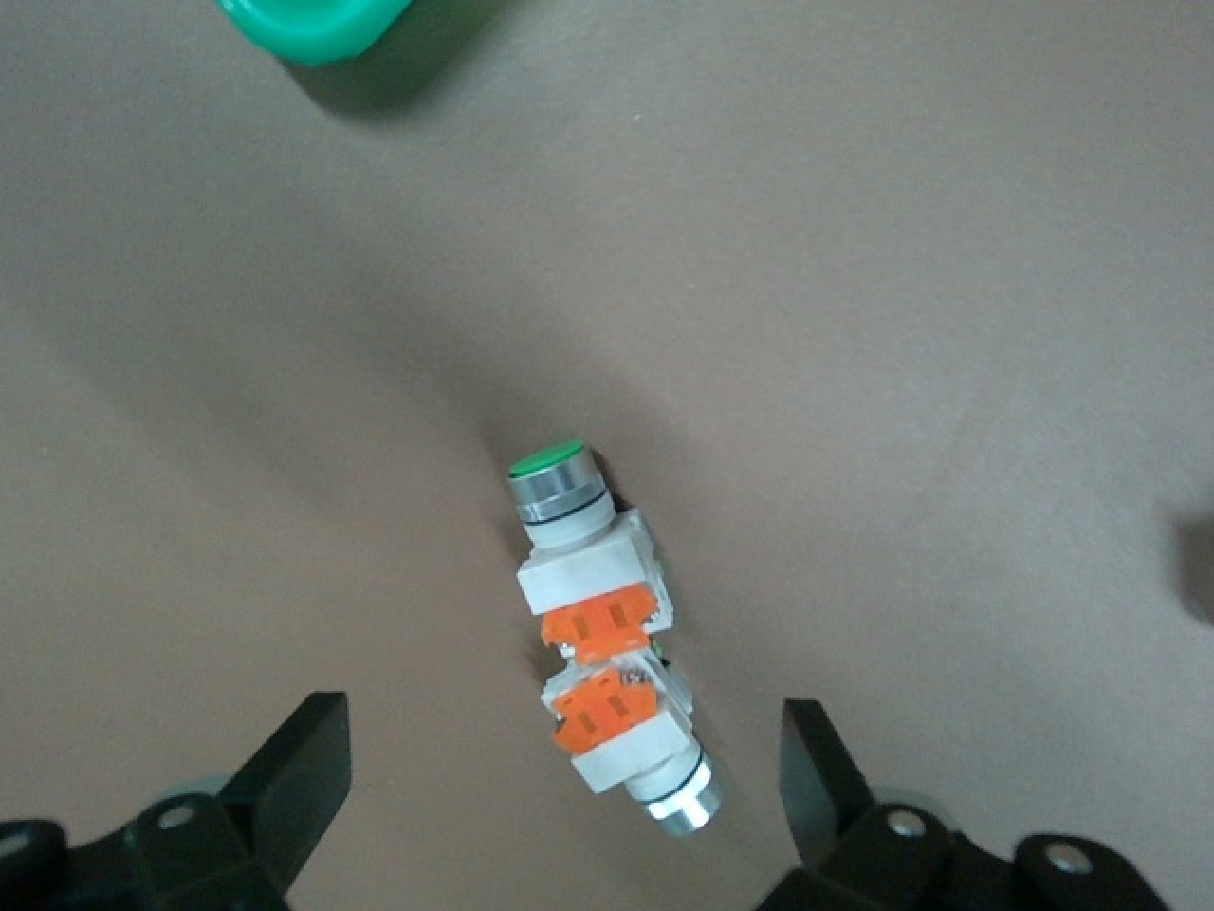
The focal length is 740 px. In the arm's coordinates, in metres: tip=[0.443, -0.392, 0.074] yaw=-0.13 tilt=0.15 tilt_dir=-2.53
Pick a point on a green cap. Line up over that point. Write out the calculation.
Green cap: pixel (549, 462)
Spot straight below the gripper: (599, 637)
Offset right in the image ≈ -0.014 m
Offset up in the image ≈ 0.053 m
Image right, in the arm's axes = (cos(yaw), sin(yaw)) = (cos(-0.13), sin(-0.13)) = (0.992, -0.130)
Image up, in the arm's axes = (-sin(yaw), cos(yaw)) = (0.130, 0.992)
Move = offset right × image right + offset up × image up = -0.014 × (0.992, -0.130) + 0.053 × (0.130, 0.992) = (-0.007, 0.054) m
New position = tip + move = (0.443, -0.392) + (-0.007, 0.054) = (0.436, -0.338) m
Length of the move = √((-0.007)² + 0.054²) = 0.054 m
Already lined up (within 0.02 m)? 0.054 ≥ 0.02, so no
